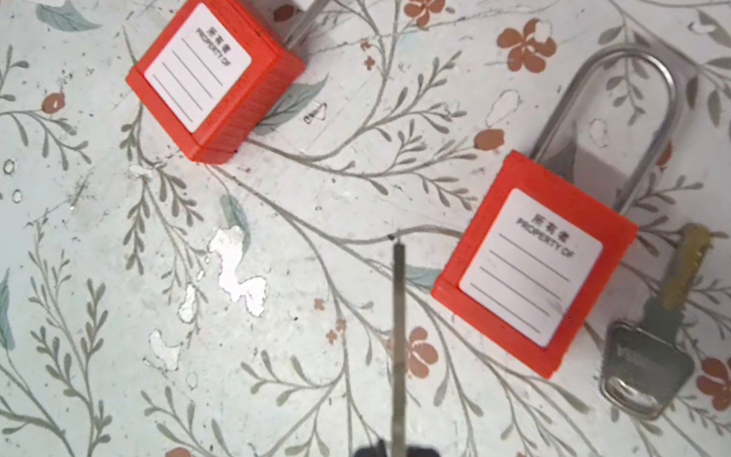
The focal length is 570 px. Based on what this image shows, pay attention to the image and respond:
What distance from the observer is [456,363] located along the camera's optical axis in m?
0.182

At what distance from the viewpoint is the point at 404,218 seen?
18.5cm

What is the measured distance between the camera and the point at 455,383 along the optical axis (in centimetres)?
18.2

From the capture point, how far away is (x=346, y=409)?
194 mm

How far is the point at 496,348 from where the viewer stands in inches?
7.00

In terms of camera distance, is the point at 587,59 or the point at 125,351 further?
the point at 125,351

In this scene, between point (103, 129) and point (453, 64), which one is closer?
point (453, 64)

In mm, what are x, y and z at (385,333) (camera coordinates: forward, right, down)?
(189, 7, 30)

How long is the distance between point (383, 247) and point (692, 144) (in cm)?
9.6

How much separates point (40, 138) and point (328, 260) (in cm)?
12.7

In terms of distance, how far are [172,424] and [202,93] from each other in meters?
0.109

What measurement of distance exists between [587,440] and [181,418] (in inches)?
5.29

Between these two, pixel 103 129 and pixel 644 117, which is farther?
pixel 103 129

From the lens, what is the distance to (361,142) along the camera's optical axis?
0.189 m

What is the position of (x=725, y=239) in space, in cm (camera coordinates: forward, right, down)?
(15.6, 10.1, 0.2)

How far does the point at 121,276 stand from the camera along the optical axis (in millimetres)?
220

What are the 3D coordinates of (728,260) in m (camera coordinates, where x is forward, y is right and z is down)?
(0.156, 0.101, 0.008)

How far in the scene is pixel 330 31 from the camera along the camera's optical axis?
0.191m

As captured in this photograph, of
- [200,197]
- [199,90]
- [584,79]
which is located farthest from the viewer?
[200,197]

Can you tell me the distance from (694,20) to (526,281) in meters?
0.086

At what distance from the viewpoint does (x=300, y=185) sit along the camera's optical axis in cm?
19.6

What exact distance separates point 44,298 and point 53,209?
0.031 m

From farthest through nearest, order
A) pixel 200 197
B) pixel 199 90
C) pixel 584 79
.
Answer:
1. pixel 200 197
2. pixel 199 90
3. pixel 584 79
